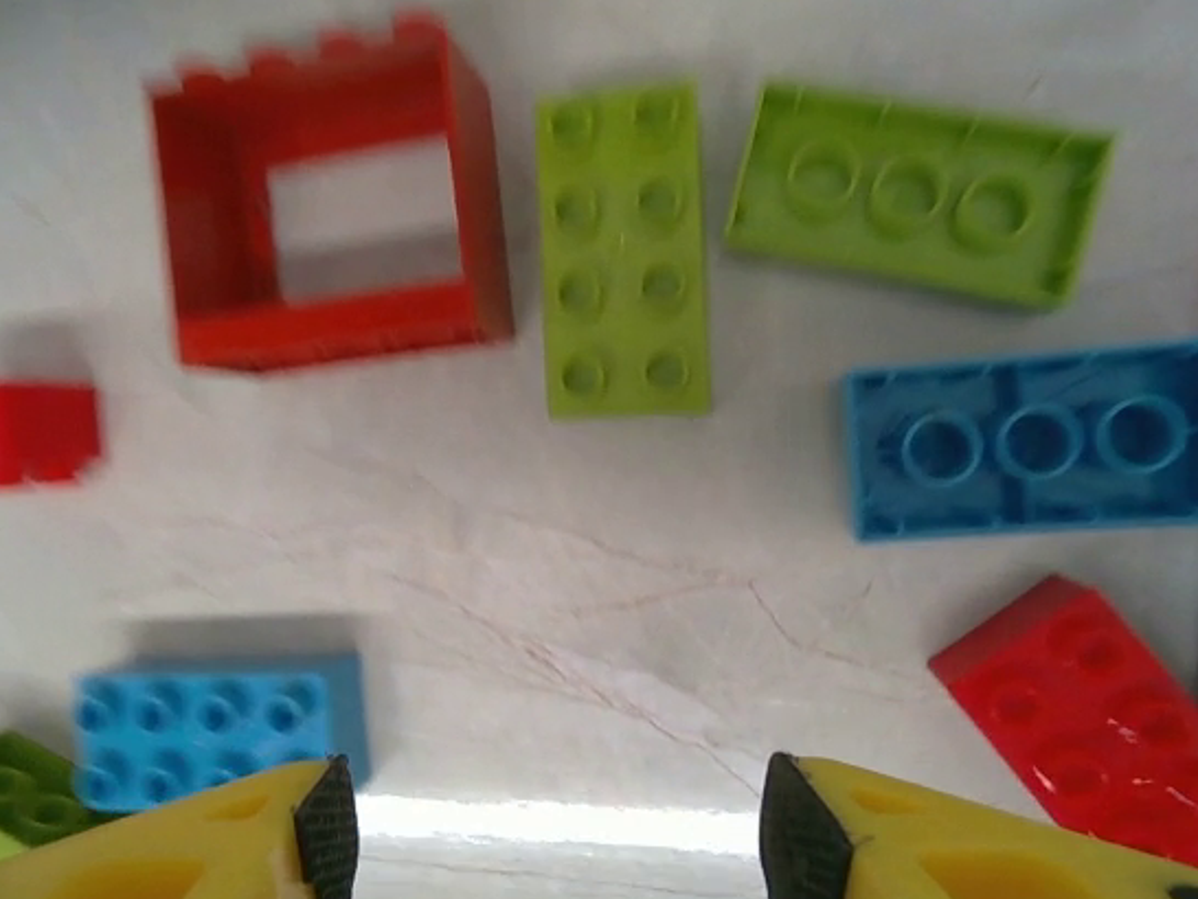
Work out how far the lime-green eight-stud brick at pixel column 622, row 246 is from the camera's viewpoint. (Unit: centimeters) 16 cm
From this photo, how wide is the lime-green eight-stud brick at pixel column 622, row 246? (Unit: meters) 0.03 m
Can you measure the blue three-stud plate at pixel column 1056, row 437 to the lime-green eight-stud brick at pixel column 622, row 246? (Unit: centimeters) 8 cm
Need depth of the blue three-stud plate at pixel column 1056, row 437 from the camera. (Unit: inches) 6 in
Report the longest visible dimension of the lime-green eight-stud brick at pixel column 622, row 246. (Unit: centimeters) 6 cm
